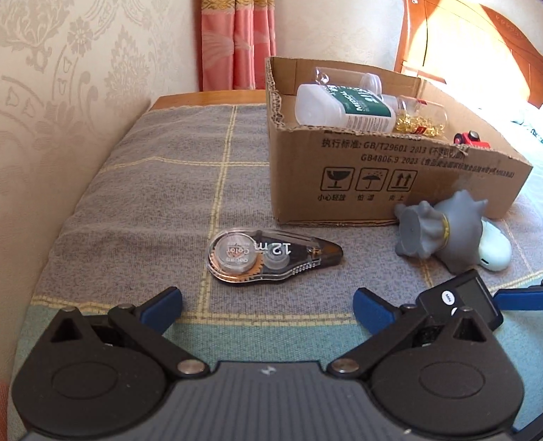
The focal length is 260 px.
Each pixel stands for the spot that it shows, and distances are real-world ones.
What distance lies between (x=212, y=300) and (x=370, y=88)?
30.9 cm

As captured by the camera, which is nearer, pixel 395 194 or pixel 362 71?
pixel 395 194

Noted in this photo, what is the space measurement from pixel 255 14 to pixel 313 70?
63.9 cm

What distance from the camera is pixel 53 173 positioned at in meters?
0.167

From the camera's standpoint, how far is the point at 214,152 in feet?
0.819

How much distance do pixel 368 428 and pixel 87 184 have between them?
0.292 m

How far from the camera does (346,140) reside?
5.38 inches

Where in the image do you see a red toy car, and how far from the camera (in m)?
[470,138], 0.188 m

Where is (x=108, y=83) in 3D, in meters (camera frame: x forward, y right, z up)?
(0.239, -0.196, 0.168)

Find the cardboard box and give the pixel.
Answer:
(377, 181)

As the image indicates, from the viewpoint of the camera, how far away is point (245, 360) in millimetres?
126

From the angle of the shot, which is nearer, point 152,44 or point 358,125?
point 358,125

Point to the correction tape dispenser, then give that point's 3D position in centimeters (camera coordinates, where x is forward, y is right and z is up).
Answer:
(271,260), at (15.9, 0.0, -2.5)

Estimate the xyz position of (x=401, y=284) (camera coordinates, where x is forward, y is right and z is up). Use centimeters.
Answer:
(15.8, 8.7, -4.3)

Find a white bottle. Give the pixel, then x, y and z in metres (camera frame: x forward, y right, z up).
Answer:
(342, 109), at (0.202, 0.059, 0.093)

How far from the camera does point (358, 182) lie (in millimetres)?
160

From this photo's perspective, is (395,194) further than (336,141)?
Yes

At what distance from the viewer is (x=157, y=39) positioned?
364mm

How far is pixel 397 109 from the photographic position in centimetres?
25.8

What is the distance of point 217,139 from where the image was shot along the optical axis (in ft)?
0.875

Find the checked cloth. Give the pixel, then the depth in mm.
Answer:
[159, 188], 205 mm

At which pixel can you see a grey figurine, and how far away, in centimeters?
(440,231), 13.9 centimeters

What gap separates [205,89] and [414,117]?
69.0cm
